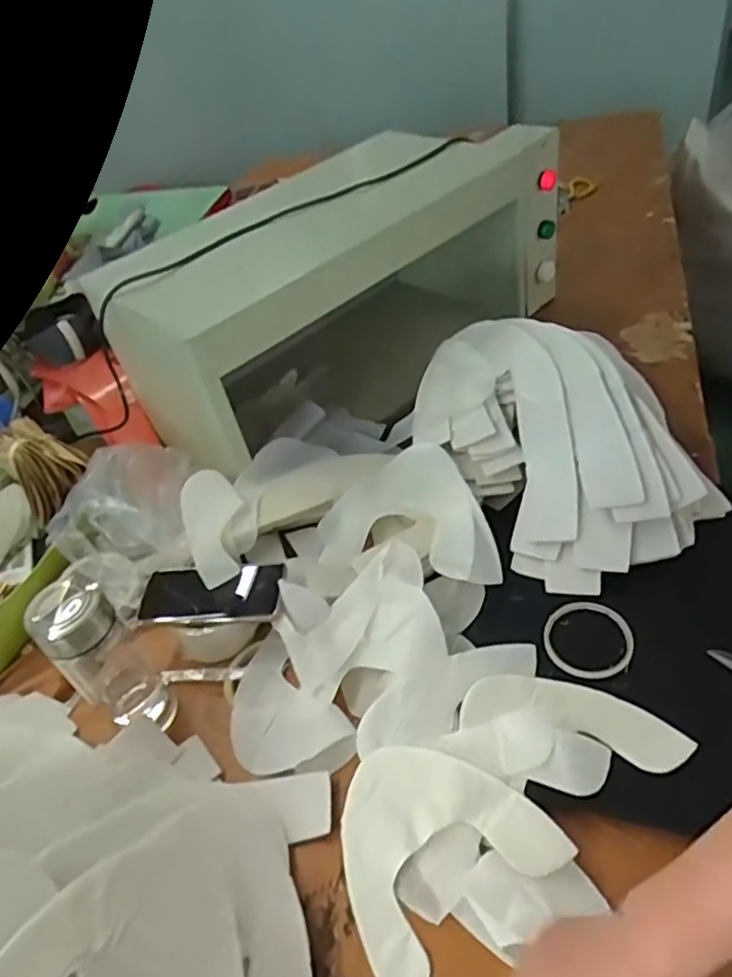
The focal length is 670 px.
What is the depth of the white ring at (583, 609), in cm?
68.4
